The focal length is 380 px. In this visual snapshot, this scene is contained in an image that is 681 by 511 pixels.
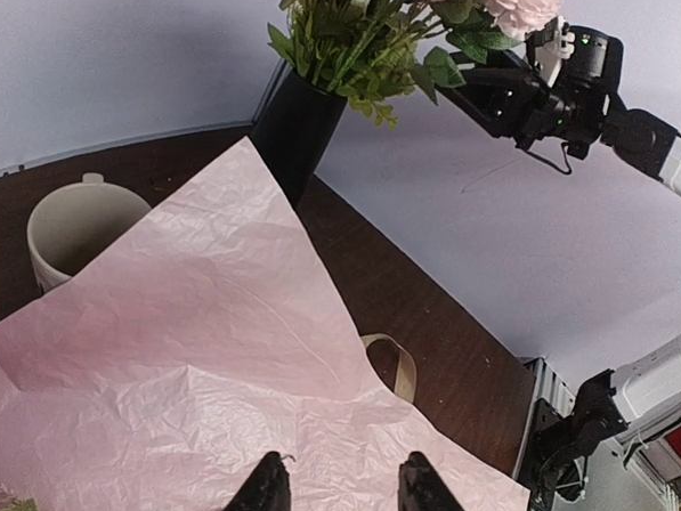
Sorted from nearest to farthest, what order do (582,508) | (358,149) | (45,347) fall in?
(45,347)
(582,508)
(358,149)

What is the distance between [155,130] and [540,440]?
75.5 centimetres

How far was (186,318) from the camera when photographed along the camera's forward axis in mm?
245

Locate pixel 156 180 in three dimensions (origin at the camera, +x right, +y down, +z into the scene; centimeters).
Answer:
(-24.9, -10.3, 47.4)

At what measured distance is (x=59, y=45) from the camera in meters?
0.324

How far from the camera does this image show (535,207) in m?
0.560

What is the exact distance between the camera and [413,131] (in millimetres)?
625

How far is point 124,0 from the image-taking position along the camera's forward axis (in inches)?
13.88

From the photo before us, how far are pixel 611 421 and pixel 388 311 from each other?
0.332 m

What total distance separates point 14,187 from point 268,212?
36.5 centimetres

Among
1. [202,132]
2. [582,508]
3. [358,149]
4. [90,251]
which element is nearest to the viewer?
[90,251]

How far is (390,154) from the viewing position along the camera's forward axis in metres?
0.660

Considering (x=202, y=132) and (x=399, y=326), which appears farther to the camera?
(x=202, y=132)

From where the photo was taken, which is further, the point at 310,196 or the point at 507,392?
the point at 310,196

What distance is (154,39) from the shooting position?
0.433 metres

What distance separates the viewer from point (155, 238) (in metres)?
0.198

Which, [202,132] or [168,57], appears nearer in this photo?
[168,57]

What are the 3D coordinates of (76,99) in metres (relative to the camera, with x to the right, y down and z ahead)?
(-0.347, -0.209, 0.397)

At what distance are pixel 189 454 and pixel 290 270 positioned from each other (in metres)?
0.172

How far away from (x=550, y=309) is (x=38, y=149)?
83.2 centimetres

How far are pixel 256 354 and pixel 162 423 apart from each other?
0.324 feet

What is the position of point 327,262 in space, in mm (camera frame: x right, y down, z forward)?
(-17, 10, 526)

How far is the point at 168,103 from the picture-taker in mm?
539
